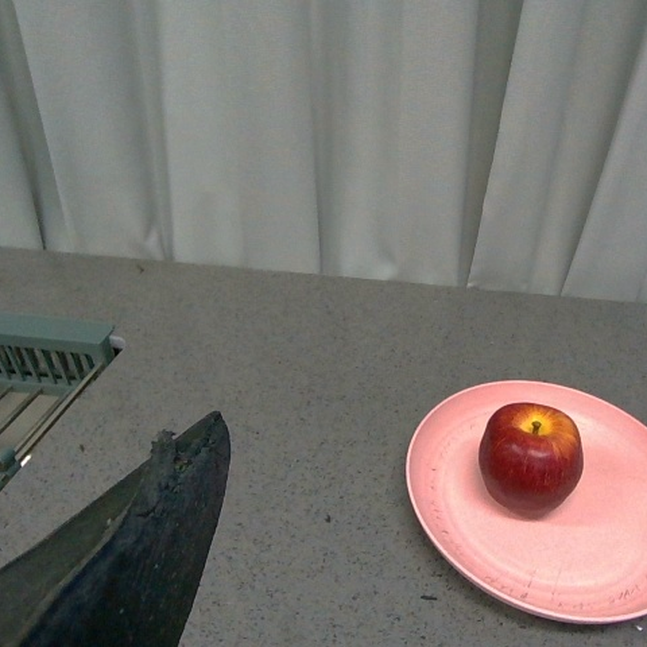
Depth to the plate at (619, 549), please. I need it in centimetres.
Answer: 39.5 centimetres
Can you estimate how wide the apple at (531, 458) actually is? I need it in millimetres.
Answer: 74 millimetres
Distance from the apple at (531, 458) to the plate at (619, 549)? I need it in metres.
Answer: 0.102 metres
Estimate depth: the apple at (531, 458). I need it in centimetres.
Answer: 37.5 centimetres
